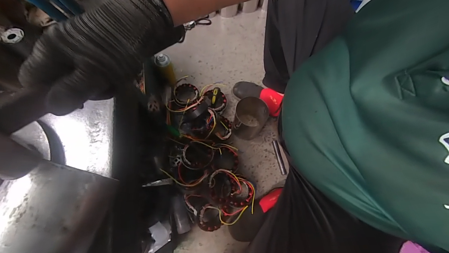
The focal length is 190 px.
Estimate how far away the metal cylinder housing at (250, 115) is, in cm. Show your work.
Edges: (249, 96), (249, 139)
Physical span ≈ 17.6 cm
Apparent span = 139 - 96 = 43 px
Depth = focal length * physical span / apparent span = 190 * 17.6 / 43 = 77.8 cm
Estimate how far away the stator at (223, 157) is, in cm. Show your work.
Edges: (212, 160), (238, 160)
Physical span ≈ 10.5 cm
Apparent span = 238 - 212 = 26 px
Depth = focal length * physical span / apparent span = 190 * 10.5 / 26 = 76.7 cm
